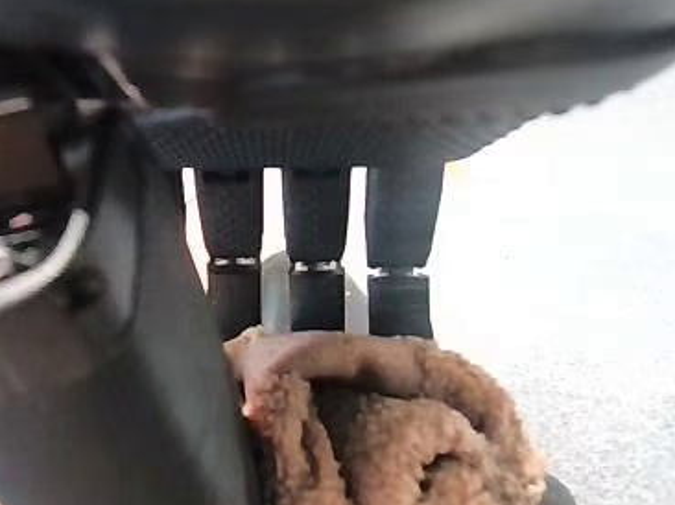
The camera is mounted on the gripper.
Along the viewing axis, point (253, 273) lies beyond point (159, 393) by 0.078 m.
Along the viewing axis, point (535, 244) lies beyond point (170, 194) by 0.644 m.
The z-distance from the camera to point (463, 142) is 0.083 m.
The depth at point (284, 109) is 0.065 m.
The depth at point (225, 369) is 0.082 m.
